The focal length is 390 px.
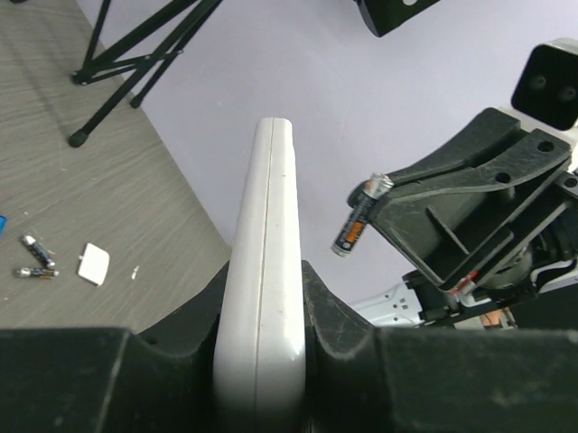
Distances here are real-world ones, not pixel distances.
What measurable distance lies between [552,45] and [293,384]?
259 millimetres

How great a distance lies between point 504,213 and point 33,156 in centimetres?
50.1

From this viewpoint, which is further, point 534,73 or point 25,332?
point 534,73

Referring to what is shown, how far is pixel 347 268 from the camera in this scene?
867 mm

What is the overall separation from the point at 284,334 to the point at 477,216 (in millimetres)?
185

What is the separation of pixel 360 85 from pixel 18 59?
541mm

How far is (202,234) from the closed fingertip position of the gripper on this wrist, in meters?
0.634

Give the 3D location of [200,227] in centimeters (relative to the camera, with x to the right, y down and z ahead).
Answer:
(-17.6, 2.2, 76.3)

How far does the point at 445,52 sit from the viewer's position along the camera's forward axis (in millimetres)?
685

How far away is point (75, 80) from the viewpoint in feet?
1.933

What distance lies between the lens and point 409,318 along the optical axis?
1.837 ft

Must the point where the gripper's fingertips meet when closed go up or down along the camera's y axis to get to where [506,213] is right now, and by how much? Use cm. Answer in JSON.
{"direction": "up", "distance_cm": 2.0}

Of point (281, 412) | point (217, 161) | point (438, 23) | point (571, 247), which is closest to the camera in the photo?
point (281, 412)

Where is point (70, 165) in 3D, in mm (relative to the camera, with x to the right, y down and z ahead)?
(-297, -69, 514)

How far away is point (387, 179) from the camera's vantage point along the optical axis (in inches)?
7.50

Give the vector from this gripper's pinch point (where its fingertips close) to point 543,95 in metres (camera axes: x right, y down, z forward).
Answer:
(0.164, -0.092, 0.093)

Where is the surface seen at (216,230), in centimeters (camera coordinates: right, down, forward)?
(-15.5, 3.0, 82.4)

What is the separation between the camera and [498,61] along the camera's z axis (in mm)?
682

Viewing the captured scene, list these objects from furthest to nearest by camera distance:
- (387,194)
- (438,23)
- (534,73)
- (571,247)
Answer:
(438,23) > (571,247) > (534,73) > (387,194)

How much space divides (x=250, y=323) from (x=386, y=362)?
0.044 metres

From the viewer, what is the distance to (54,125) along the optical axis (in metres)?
0.516

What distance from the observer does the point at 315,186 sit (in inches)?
31.62

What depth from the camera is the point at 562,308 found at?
2.945 feet

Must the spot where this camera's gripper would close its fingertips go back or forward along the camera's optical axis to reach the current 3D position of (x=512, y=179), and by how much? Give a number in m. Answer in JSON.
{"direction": "forward", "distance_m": 0.058}

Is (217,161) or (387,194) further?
(217,161)

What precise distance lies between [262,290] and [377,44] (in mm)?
706

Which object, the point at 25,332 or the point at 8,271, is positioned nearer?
the point at 25,332
